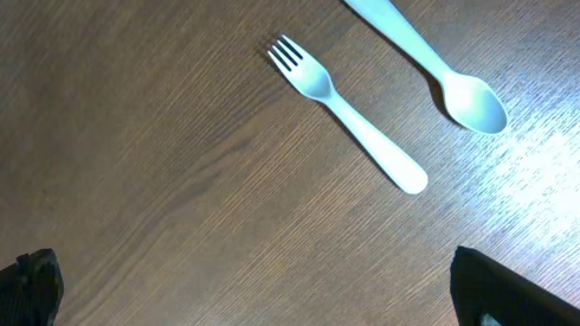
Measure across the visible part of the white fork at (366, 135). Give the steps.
True size ~ 16.0 cm
Endpoints: (275, 43), (421, 190)
Apparent size = sqrt((421 - 275)**2 + (190 - 43)**2) = 207 px
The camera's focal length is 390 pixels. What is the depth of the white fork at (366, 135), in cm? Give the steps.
Depth = focal length * true size / apparent size = 390 * 16.0 / 207 = 30.1 cm
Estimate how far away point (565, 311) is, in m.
0.07
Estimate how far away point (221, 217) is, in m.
0.32
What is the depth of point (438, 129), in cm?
29.5
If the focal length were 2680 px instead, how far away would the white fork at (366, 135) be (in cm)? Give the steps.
Depth = focal length * true size / apparent size = 2680 * 16.0 / 207 = 207.1 cm
